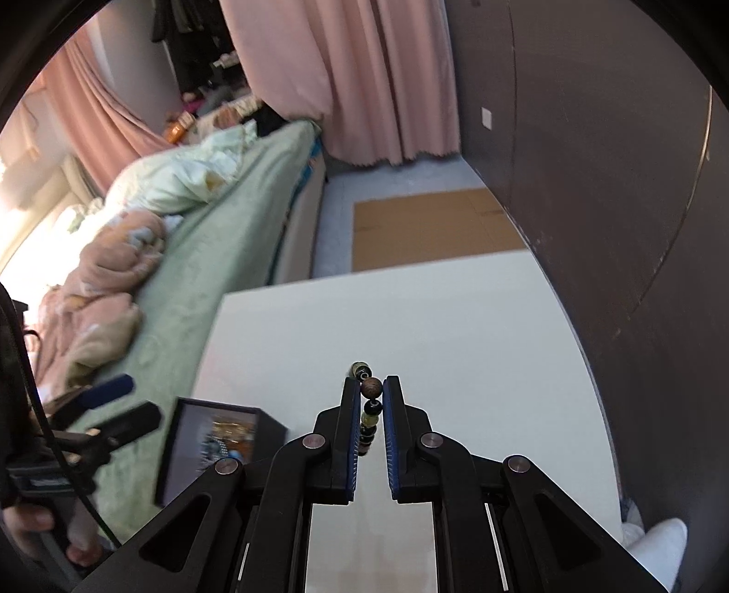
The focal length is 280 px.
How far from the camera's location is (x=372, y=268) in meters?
1.028

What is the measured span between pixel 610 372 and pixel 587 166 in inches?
20.60

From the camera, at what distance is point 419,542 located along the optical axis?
155mm

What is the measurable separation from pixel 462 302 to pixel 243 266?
388 mm

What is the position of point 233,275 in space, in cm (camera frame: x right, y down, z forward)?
(-22.8, -3.8, 45.8)

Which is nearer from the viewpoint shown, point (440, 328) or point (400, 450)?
point (400, 450)

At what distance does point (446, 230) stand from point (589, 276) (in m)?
0.612

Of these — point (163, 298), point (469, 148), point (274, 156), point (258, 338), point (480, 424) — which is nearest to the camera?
point (480, 424)

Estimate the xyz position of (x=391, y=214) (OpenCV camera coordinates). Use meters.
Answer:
(0.121, -0.367, 1.238)

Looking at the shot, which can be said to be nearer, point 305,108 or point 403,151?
point 305,108

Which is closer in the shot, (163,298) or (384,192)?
(163,298)

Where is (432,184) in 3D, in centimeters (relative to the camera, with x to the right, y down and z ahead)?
(34.7, -58.1, 136.4)

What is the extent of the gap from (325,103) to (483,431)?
4.923 feet

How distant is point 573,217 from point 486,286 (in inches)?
22.78

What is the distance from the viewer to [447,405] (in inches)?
9.13

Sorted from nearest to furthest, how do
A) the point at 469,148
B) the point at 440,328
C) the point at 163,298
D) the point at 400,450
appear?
1. the point at 400,450
2. the point at 440,328
3. the point at 163,298
4. the point at 469,148

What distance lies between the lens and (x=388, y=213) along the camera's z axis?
4.098ft

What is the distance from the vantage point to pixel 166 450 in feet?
0.614

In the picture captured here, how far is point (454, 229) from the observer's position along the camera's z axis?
1088 millimetres

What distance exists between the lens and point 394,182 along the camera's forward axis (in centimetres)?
144.9

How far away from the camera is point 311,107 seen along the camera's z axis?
45.79 inches

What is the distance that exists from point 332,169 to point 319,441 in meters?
1.763

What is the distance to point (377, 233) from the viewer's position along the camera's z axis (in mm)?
1159
